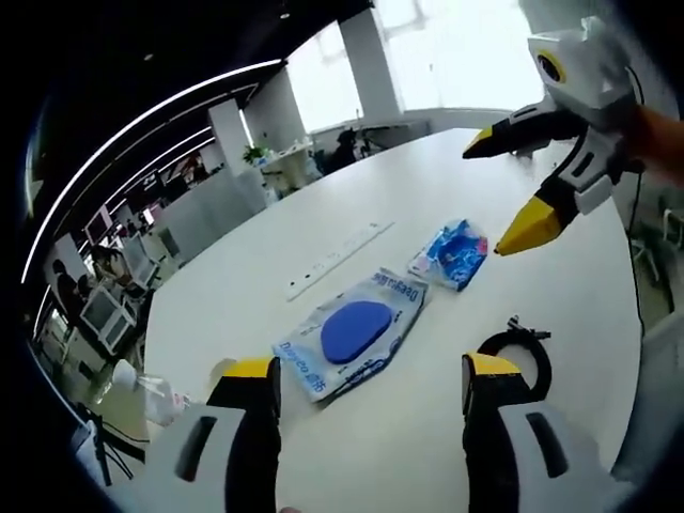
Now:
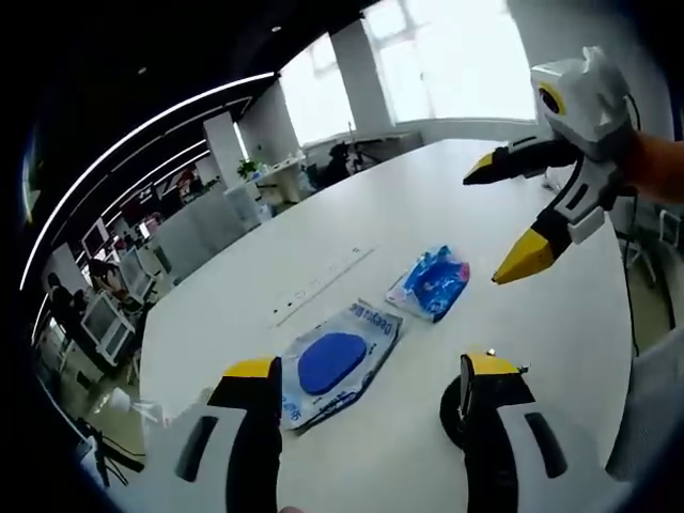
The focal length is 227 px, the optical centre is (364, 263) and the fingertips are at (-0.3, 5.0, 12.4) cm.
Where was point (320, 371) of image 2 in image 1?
[344, 340]
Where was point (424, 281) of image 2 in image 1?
[446, 252]
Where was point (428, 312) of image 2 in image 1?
[452, 281]
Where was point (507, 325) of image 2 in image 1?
[525, 295]
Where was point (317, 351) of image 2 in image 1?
[341, 319]
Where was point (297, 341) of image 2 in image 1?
[318, 310]
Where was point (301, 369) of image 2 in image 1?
[324, 338]
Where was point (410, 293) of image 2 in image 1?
[435, 261]
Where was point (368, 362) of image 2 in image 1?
[394, 329]
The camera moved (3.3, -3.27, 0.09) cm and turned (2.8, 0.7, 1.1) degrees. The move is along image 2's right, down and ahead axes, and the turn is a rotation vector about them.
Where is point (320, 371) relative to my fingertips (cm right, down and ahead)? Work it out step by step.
In image 1: (344, 340)
Lens distortion: too large to triangulate
Depth: about 28.2 cm
Right of the camera: about -6.0 cm
Down from the camera: about 14.7 cm
From the fingertips = (right, down, depth) - fingertips = (-6.0, 14.7, 28.2) - (-0.3, 5.0, 12.4) = (-5.7, 9.7, 15.8) cm
Between the fingers? no
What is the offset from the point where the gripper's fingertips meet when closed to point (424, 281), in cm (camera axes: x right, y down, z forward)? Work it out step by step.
In image 1: (446, 252)
Lens distortion: too large to triangulate
Depth: about 35.8 cm
Right of the camera: about 9.9 cm
Down from the camera: about 2.9 cm
From the fingertips = (right, down, depth) - fingertips = (9.9, 2.9, 35.8) - (-0.3, 5.0, 12.4) = (10.2, -2.1, 23.4) cm
Between the fingers? no
